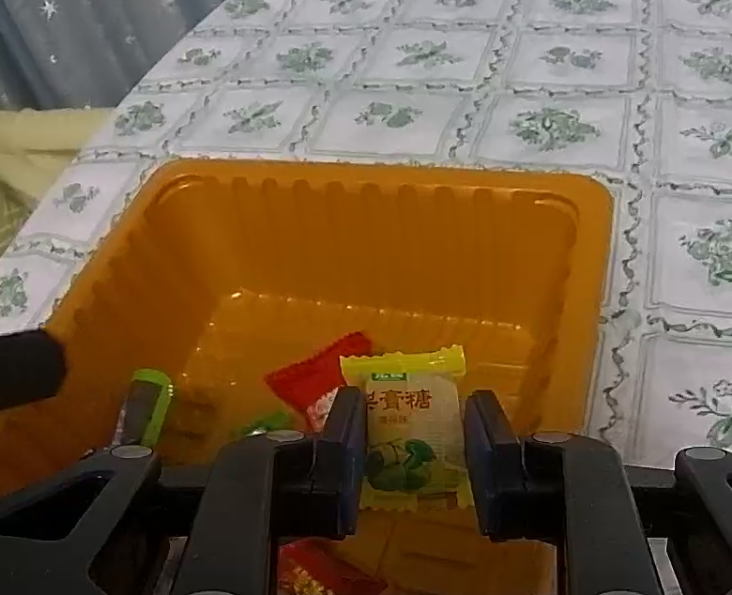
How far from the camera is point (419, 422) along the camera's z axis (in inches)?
5.60

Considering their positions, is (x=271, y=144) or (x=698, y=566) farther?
(x=271, y=144)

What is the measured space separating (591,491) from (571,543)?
0.01 m

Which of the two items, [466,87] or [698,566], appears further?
[466,87]

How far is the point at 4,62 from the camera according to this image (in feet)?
3.63

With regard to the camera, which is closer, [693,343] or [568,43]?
[693,343]

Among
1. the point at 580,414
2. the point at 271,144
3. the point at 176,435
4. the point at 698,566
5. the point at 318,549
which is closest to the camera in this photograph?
the point at 698,566

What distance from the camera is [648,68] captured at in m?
0.41

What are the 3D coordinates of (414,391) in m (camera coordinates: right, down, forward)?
(0.010, 0.020, 0.147)

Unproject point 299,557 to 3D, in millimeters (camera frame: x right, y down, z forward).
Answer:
(-24, 92, 236)

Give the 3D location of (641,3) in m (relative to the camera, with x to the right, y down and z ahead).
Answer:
(0.211, -0.224, 0.475)

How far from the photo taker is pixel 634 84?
404 millimetres

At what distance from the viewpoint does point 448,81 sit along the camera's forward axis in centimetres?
45.0

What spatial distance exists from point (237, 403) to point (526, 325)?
13.3 cm

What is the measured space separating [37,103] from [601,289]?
3.977 ft

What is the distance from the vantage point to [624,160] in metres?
0.36

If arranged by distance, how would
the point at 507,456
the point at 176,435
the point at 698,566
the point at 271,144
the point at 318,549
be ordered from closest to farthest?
the point at 698,566, the point at 507,456, the point at 318,549, the point at 176,435, the point at 271,144

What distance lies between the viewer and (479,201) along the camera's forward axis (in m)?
0.28

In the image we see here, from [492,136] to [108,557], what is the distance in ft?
1.19

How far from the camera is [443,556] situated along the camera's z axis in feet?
0.80

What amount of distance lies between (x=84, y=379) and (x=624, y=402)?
22.5 cm

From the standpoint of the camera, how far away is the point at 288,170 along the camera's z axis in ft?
1.03

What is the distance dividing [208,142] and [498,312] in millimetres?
252
